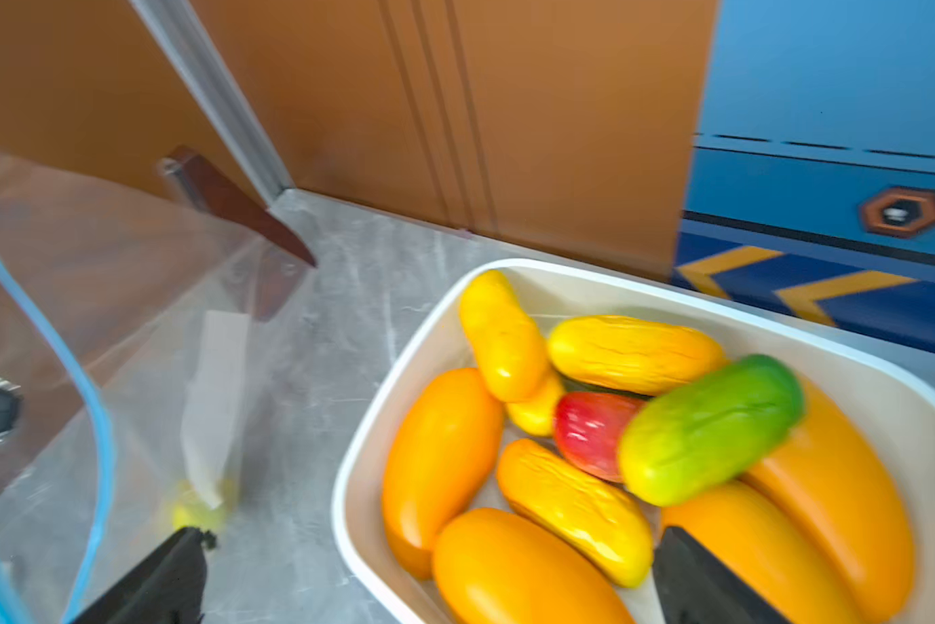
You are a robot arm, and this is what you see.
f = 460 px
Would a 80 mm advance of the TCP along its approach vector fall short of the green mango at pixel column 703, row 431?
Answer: Yes.
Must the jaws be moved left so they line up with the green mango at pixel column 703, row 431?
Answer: No.
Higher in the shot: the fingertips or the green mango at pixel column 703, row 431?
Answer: The green mango at pixel column 703, row 431.
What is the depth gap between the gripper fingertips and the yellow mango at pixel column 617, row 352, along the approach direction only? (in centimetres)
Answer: 21.2 cm.
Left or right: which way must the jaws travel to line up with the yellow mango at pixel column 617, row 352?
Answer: Right.
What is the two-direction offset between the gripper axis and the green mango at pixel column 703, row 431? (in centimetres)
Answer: 16.3 cm to the right and 10.4 cm down.
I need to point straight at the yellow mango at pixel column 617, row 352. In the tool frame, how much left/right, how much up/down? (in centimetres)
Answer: 13.3 cm to the right and 9.5 cm down.
